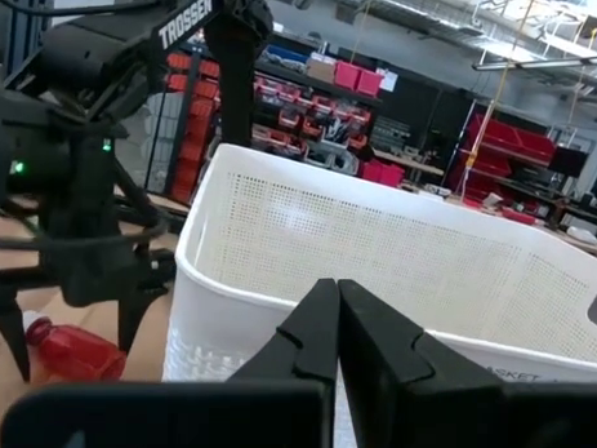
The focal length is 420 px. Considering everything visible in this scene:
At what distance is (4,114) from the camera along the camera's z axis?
0.24 meters

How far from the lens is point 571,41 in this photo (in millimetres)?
4460

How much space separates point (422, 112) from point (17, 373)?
443.1cm

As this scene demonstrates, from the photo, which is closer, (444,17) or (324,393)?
(324,393)

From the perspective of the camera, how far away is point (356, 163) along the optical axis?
2.64m

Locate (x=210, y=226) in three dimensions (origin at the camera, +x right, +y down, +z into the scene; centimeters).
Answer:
(-8.0, 0.2, 38.1)

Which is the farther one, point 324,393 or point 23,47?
point 23,47

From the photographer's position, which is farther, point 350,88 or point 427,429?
point 350,88

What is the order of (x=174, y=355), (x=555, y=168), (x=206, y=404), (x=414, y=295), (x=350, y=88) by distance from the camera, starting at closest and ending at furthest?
(x=206, y=404)
(x=174, y=355)
(x=414, y=295)
(x=350, y=88)
(x=555, y=168)

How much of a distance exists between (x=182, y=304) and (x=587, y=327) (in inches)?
15.04

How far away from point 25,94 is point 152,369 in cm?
26.0

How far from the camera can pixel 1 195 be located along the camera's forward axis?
0.25 m

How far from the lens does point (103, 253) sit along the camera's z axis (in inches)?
11.44

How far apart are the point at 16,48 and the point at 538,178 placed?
4529mm

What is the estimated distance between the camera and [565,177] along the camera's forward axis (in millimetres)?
4150

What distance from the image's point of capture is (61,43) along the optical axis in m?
0.30

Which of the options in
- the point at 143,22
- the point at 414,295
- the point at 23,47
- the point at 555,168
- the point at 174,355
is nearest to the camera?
the point at 174,355

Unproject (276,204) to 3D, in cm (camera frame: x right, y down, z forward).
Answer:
(-2.2, -1.9, 40.7)

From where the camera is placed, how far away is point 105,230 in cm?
31.1

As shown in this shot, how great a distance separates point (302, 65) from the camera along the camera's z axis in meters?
2.29

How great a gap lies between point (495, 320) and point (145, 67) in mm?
427

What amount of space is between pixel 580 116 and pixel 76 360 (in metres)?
5.76

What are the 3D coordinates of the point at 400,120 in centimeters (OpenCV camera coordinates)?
(104.9, -106.6, 432.3)
